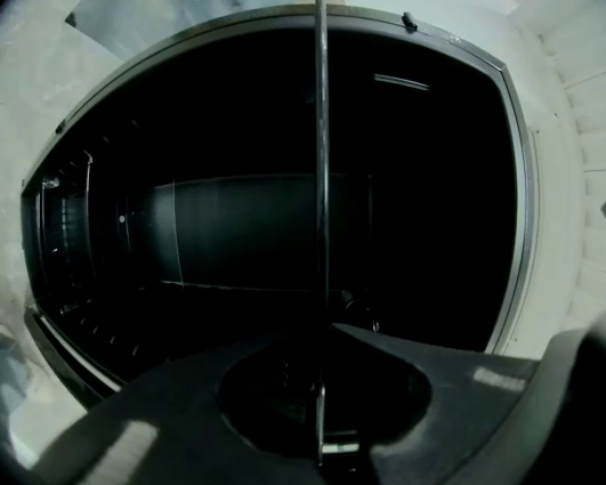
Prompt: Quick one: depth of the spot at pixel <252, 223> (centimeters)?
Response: 37.8

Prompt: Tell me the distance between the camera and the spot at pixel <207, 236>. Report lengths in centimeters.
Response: 39.2

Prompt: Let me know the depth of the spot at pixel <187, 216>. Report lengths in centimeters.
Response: 38.9

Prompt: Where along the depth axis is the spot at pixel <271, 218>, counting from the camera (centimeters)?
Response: 37.3

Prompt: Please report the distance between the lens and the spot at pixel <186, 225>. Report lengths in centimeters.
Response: 39.3

